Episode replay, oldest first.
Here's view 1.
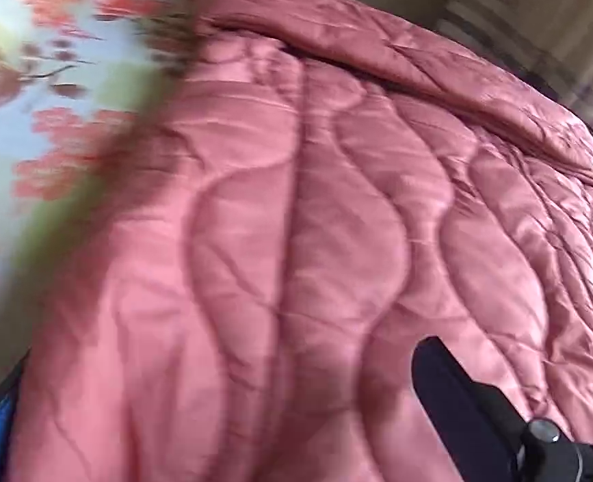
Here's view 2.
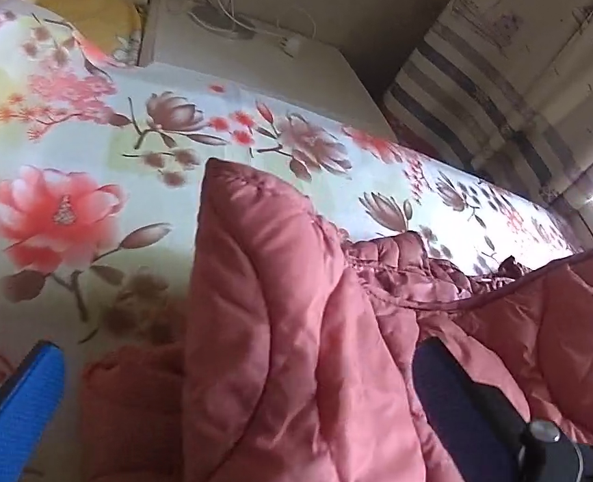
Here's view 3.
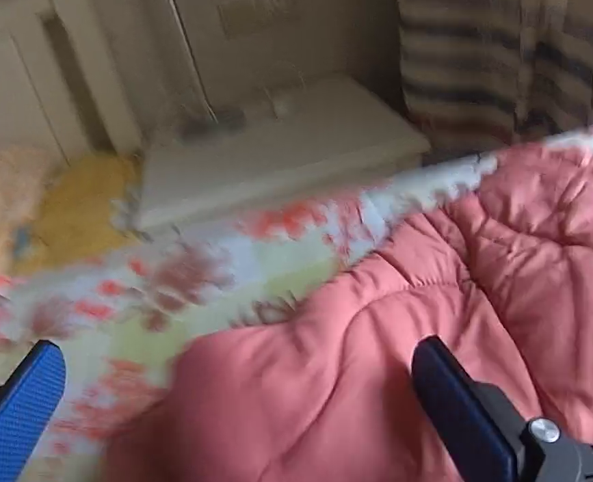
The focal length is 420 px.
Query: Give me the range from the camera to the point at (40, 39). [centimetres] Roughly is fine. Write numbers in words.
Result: seventy-three centimetres
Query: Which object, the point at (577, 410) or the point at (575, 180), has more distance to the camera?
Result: the point at (575, 180)
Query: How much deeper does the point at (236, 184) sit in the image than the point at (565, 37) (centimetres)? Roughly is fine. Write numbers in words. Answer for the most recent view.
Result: twenty-one centimetres
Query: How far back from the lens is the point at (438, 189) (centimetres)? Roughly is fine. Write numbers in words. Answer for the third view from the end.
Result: twenty-two centimetres
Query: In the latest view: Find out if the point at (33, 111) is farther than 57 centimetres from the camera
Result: yes
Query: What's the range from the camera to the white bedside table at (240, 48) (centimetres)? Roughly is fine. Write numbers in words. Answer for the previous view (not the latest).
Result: seventy-nine centimetres
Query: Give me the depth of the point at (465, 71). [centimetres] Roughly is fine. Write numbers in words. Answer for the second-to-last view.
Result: eighty-four centimetres
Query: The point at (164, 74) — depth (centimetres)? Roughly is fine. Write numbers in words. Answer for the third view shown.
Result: eighty-nine centimetres
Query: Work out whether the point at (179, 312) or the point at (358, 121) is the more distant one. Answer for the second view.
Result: the point at (358, 121)
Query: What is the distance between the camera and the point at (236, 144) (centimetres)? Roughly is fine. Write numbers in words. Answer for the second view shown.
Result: thirty-two centimetres
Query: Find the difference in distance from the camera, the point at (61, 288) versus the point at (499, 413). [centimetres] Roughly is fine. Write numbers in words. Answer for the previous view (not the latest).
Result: ten centimetres
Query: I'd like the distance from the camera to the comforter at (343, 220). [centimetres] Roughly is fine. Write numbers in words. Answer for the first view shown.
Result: seventeen centimetres
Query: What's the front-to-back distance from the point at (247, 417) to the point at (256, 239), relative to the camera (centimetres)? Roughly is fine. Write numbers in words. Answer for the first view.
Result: four centimetres
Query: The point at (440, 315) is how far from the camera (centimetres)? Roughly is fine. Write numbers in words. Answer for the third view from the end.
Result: fifteen centimetres
